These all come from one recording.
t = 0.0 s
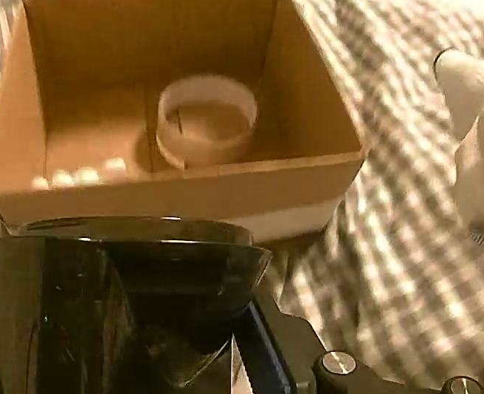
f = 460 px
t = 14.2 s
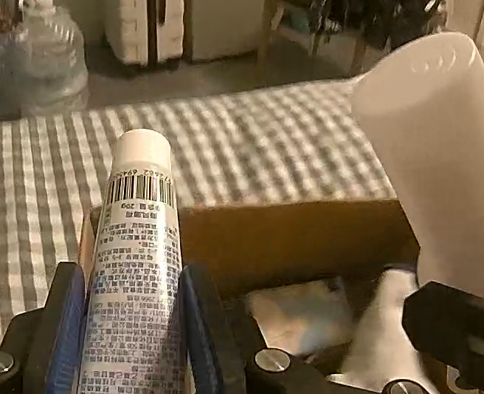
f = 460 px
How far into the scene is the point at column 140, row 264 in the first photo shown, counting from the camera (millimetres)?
About 80 mm

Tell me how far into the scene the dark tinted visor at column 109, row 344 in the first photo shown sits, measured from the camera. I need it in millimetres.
About 73 mm

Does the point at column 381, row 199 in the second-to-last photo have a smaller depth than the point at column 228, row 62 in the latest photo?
Yes

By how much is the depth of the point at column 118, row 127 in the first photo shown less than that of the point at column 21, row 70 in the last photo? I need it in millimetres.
985 mm

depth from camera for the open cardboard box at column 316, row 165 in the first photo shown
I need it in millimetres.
About 252 mm

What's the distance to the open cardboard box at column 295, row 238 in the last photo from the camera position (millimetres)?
About 280 mm

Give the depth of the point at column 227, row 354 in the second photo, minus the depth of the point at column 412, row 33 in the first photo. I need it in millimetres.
-363 mm

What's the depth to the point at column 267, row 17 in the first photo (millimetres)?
About 375 mm

